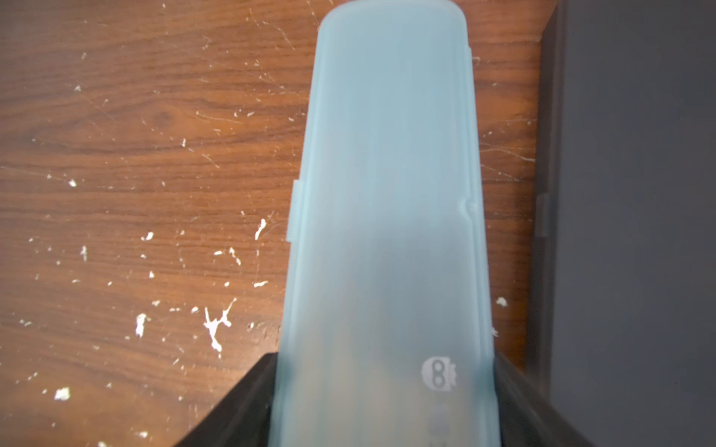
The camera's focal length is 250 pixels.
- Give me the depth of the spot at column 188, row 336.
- 16.3 cm
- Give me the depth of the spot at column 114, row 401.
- 17.0 cm
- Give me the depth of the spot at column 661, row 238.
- 10.1 cm
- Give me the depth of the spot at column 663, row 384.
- 9.7 cm
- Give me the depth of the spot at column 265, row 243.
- 15.6 cm
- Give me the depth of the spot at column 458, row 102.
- 12.2 cm
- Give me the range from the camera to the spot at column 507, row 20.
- 14.0 cm
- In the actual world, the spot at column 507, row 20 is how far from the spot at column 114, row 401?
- 33.3 cm
